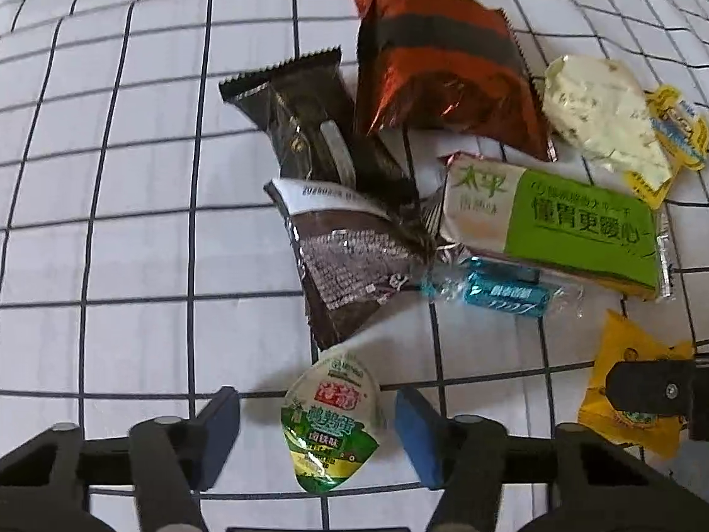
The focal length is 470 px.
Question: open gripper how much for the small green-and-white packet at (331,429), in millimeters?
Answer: 38

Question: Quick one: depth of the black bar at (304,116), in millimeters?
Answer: 171

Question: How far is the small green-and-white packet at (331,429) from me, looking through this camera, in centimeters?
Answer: 15.1

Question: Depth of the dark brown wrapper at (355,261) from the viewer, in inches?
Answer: 6.1

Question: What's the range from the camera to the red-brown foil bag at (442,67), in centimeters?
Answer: 16.1

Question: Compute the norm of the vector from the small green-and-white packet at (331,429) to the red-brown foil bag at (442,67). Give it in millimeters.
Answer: 137

